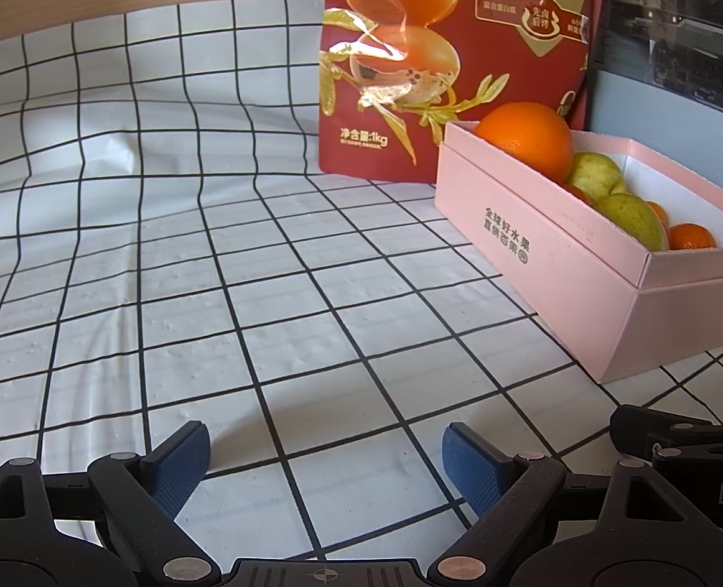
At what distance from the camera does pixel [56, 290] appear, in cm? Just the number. 24
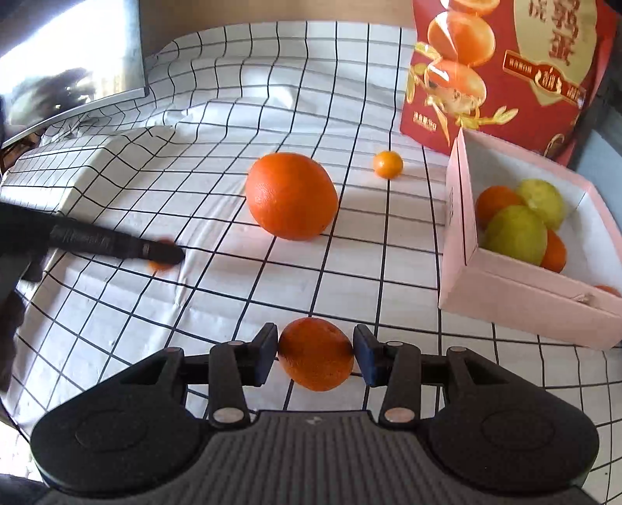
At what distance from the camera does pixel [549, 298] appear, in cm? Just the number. 15
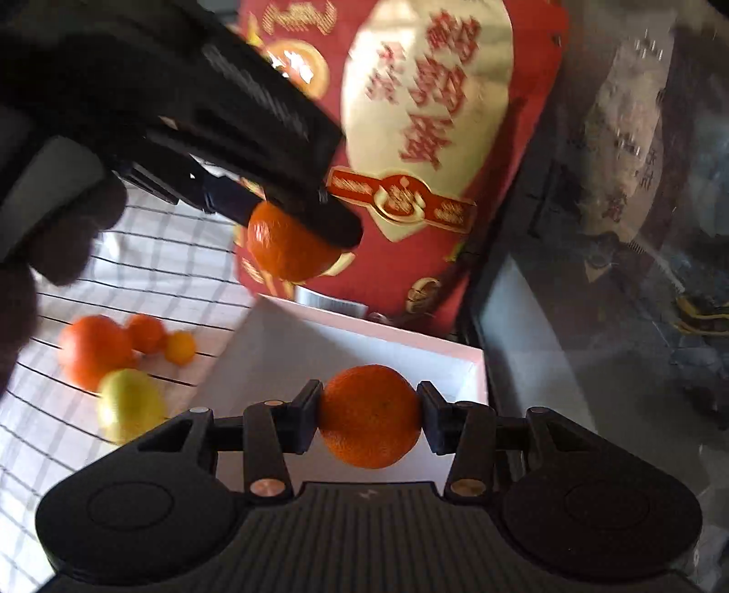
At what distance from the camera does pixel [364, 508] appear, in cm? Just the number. 5
